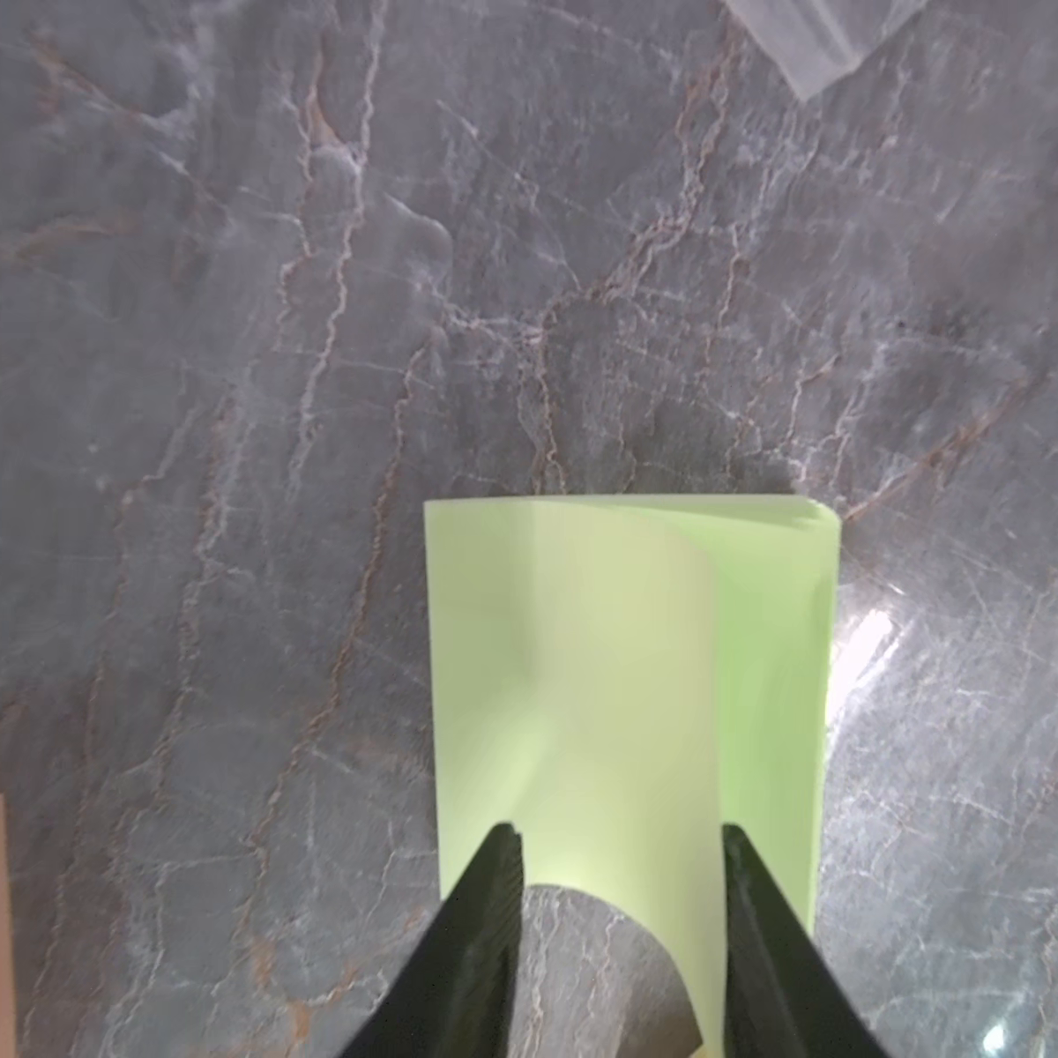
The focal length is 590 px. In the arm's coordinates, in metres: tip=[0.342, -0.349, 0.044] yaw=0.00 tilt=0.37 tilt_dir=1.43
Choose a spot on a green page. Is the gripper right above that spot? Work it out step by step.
Green page: pixel (591, 689)
Spot straight below the gripper: (600, 763)
Gap right in the image ≈ -0.002 m
Gap up in the image ≈ 0.015 m
Image right, in the arm's axes = (cos(yaw), sin(yaw)) = (cos(0.00), sin(0.00)) = (1.000, 0.000)
Image up, in the arm's axes = (-sin(yaw), cos(yaw)) = (0.000, 1.000)
Move = gap right × image right + gap up × image up = -0.002 × (1.000, 0.000) + 0.015 × (0.000, 1.000) = (-0.002, 0.015) m
Target = tip + move = (0.342, -0.349) + (-0.002, 0.015) = (0.340, -0.334) m
Distance to move = √((-0.002)² + 0.015²) = 0.015 m
Lined up (within 0.02 m)? 0.015 < 0.02, so yes
